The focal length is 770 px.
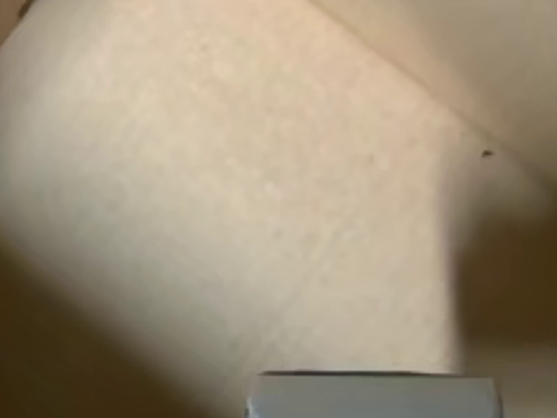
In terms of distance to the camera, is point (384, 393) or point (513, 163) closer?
point (384, 393)

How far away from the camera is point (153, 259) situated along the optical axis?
0.167 m

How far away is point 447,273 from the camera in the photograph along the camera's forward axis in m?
0.157

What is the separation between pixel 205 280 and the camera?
0.541 feet

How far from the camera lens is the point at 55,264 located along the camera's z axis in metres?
0.170

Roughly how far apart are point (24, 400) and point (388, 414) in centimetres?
11.3

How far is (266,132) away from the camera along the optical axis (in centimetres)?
16.3

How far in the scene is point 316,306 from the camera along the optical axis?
16.1 centimetres

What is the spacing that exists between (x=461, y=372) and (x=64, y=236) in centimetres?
8.9

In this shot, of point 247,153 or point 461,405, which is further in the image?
point 247,153

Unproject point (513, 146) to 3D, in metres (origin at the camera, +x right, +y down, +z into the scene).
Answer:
(0.046, -0.012, 0.145)

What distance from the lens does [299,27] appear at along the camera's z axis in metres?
0.161

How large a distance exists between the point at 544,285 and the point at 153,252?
83 millimetres

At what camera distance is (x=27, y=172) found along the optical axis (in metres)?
0.171

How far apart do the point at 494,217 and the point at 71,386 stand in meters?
0.097

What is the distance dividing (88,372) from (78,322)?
11 mm

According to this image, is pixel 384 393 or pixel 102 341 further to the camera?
pixel 102 341

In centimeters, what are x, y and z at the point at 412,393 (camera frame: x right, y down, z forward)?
(1.5, 2.1, 8.4)

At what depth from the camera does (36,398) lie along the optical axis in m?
0.171

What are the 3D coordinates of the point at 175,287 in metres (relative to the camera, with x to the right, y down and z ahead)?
(-0.021, 0.017, 0.166)
